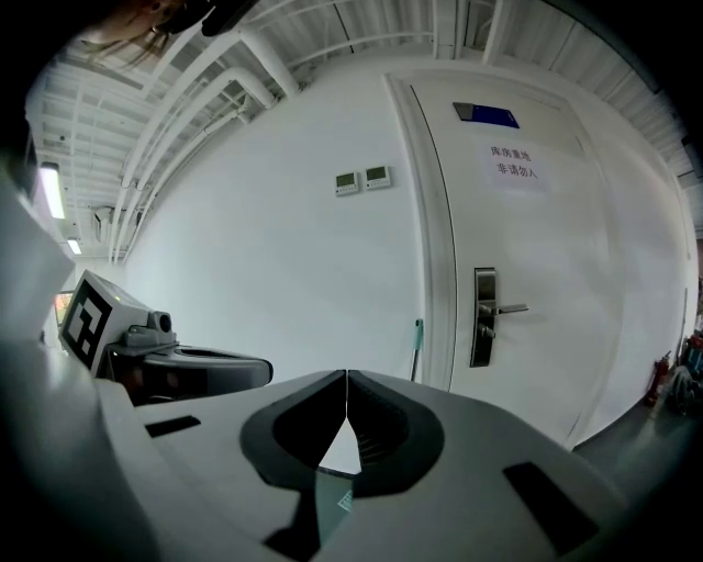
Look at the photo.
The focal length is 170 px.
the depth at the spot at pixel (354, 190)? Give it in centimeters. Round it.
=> 55
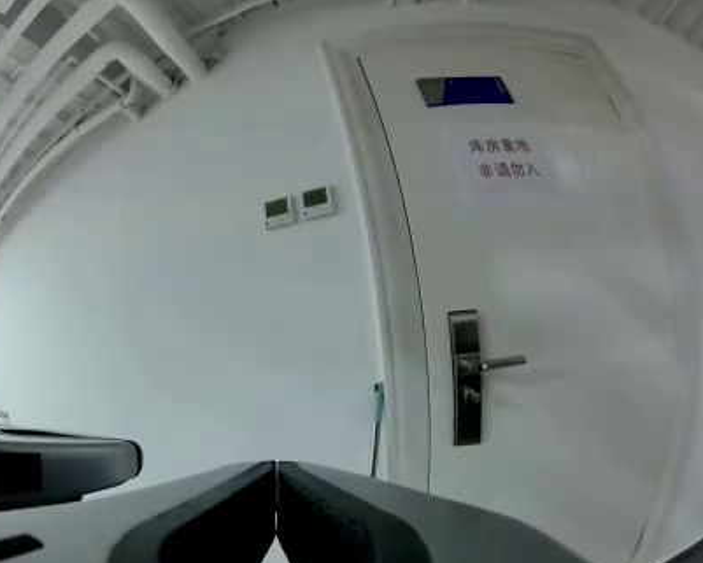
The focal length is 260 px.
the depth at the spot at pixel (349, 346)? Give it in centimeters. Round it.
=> 67
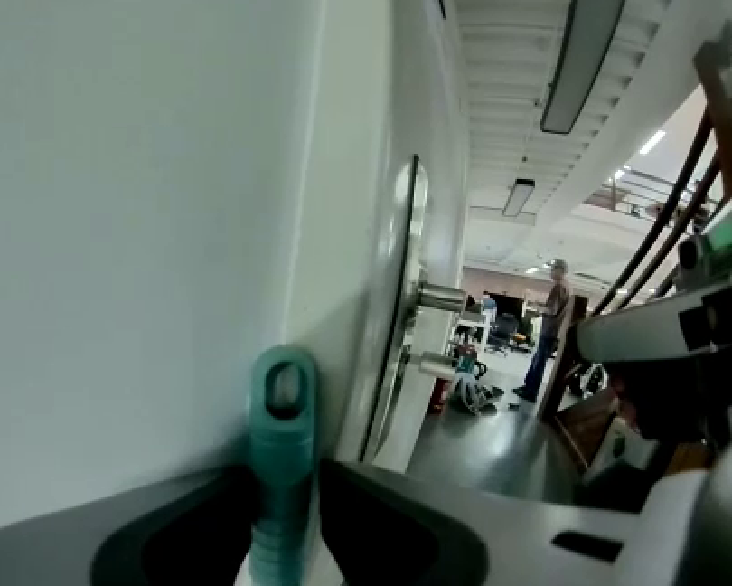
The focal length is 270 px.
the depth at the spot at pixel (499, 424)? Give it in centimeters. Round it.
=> 245
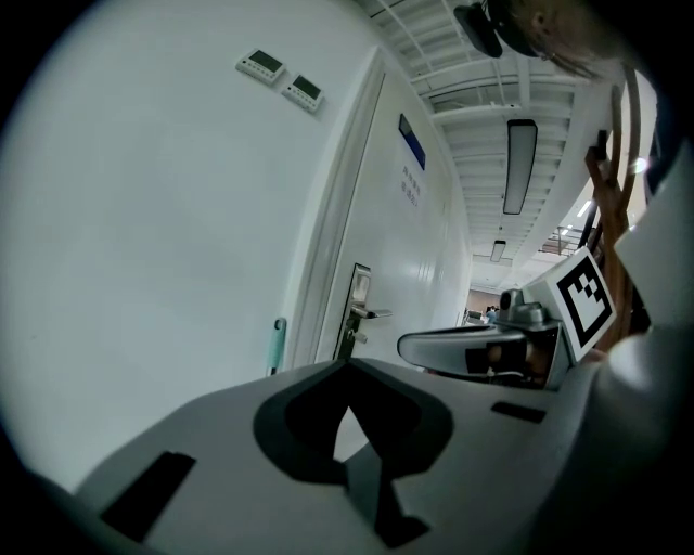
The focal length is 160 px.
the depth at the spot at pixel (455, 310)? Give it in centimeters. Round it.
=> 247
